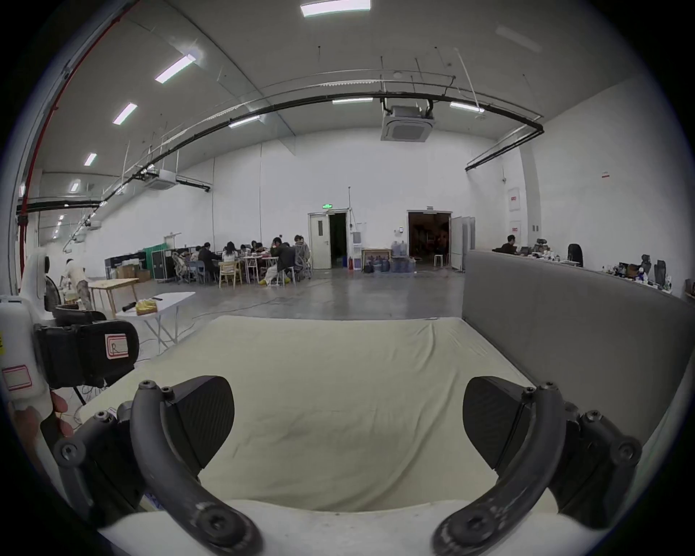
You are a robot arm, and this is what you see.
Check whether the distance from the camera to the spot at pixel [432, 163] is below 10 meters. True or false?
True
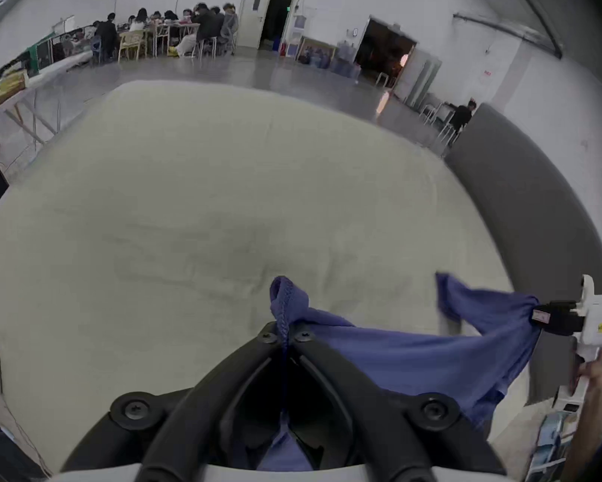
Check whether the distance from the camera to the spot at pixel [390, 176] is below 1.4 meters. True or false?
True
